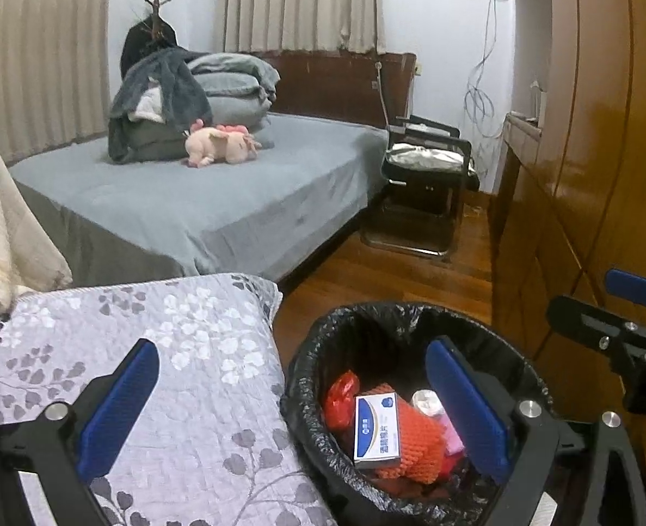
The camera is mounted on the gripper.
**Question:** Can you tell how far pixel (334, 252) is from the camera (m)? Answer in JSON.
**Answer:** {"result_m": 1.6}

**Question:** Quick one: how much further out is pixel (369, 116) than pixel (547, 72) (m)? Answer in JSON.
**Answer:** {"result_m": 0.8}

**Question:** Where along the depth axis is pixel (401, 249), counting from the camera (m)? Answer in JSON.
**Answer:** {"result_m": 1.7}

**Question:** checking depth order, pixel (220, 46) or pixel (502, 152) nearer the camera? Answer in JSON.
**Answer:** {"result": "pixel (502, 152)"}

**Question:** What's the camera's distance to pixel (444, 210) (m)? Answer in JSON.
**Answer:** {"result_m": 2.0}

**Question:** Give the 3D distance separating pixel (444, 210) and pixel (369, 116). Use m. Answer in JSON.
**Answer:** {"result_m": 0.9}

